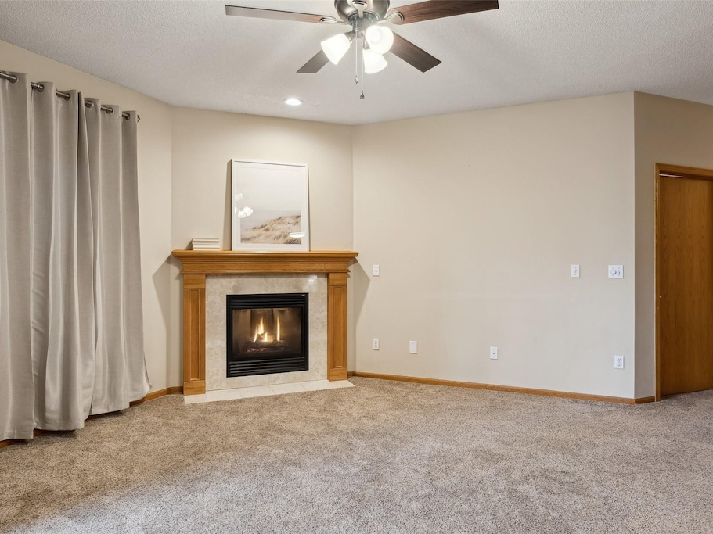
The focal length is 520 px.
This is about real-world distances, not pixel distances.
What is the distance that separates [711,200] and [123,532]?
17.2ft

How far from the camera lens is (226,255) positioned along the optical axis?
4.64 m

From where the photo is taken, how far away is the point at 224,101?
452cm

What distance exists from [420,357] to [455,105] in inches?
92.5

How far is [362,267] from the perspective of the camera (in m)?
5.26

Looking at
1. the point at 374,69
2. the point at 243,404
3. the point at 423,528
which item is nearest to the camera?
the point at 423,528

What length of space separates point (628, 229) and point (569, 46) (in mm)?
1691

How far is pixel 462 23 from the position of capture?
3.00 meters

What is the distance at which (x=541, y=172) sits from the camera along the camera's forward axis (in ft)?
14.9

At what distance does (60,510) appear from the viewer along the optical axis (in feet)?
8.11

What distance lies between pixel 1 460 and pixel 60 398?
0.54 metres

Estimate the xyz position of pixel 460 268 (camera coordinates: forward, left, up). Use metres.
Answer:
(4.86, -0.97, -0.01)

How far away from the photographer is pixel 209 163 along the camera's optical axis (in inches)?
189

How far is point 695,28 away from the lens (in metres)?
3.05

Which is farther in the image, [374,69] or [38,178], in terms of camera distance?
[38,178]

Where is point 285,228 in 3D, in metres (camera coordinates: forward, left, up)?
(4.97, 0.67, 0.36)

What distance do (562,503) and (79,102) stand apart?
3.95 metres

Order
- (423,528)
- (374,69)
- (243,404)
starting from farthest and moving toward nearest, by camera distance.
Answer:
(243,404) → (374,69) → (423,528)

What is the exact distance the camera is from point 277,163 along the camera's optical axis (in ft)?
16.4

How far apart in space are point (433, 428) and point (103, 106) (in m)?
3.38

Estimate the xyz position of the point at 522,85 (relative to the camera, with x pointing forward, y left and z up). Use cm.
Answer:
(408, -130, 142)

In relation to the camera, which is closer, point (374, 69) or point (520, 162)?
point (374, 69)

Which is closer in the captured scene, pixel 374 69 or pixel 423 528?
pixel 423 528
